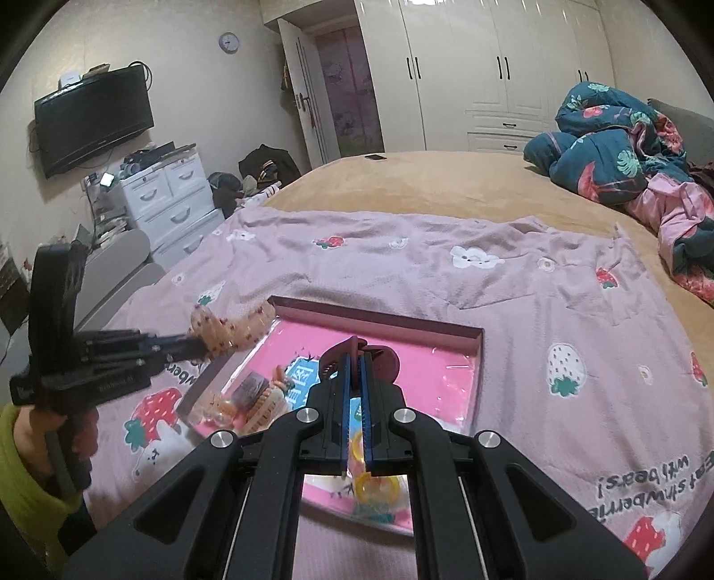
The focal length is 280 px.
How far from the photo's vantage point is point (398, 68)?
1.789 meters

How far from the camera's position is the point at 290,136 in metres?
2.519

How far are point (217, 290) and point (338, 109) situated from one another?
3.421m

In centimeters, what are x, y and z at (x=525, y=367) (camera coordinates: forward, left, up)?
(25.4, -18.9, -8.2)

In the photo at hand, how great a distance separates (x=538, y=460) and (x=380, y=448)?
0.732ft

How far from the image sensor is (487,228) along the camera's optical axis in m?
0.476

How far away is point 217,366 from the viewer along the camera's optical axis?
1.041ft

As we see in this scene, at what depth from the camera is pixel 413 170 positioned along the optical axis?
41.71 inches

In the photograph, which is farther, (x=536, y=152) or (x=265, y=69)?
(x=265, y=69)

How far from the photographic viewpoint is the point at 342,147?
3315 millimetres

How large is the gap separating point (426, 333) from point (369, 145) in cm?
344.3

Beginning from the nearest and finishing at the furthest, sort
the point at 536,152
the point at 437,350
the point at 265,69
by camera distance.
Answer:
1. the point at 437,350
2. the point at 536,152
3. the point at 265,69

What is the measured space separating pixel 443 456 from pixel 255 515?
0.048 metres

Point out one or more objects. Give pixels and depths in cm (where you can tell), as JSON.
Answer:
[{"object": "dark little packet", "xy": [251, 386], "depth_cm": 29.3}, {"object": "crumpled dark blue quilt", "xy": [611, 142]}, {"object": "black television", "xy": [94, 120]}, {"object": "pale comb-like clip", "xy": [268, 401], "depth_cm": 26.7}]

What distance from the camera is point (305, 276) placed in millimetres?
468

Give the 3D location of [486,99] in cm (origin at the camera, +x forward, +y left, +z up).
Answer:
(170.8, -112.7, 166.0)

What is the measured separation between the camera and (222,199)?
1.523m

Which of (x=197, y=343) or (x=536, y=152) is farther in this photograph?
(x=536, y=152)
